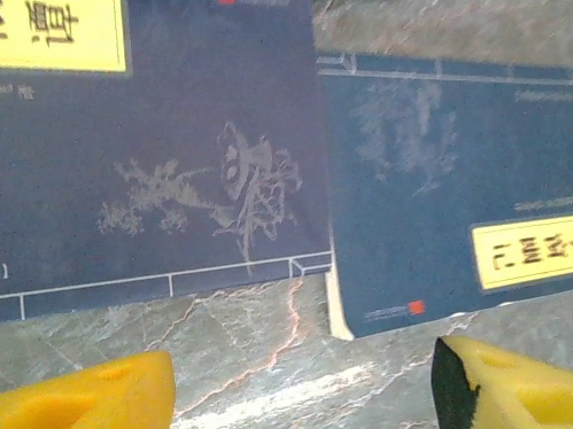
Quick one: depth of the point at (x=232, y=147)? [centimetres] 18.1 centimetres.
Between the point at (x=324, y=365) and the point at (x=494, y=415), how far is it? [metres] 0.143 metres.
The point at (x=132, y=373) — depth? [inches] 3.2 inches.
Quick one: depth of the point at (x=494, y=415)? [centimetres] 6.6 centimetres.
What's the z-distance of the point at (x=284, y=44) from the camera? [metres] 0.188 metres.
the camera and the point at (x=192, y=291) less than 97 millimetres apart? No.
